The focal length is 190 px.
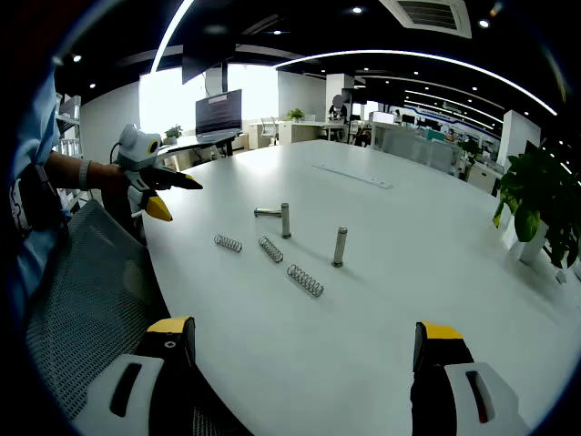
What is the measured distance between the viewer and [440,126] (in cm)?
399.2

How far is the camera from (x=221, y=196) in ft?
1.541

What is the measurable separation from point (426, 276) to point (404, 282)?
4.5 centimetres

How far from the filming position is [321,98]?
14.853 feet

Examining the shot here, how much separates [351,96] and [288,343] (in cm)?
380.9

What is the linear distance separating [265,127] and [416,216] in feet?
13.747

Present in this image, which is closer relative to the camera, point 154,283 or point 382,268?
point 382,268

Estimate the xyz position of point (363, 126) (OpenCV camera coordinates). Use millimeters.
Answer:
(1494, -1917, 3498)

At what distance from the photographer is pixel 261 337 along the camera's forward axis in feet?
0.547

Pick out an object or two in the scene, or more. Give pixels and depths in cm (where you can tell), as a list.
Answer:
- grey mesh chair (82, 309)
- spring (306, 280): 22.3 cm

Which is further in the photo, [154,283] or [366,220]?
[366,220]

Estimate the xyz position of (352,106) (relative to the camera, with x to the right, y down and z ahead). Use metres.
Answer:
(1.155, -2.157, 3.105)

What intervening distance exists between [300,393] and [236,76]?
4.602 meters

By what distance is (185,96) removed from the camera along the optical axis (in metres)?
2.882

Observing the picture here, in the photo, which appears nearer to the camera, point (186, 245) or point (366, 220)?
point (186, 245)

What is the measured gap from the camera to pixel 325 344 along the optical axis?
0.518 feet

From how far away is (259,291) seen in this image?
0.719 feet

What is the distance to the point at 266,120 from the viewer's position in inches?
157.93
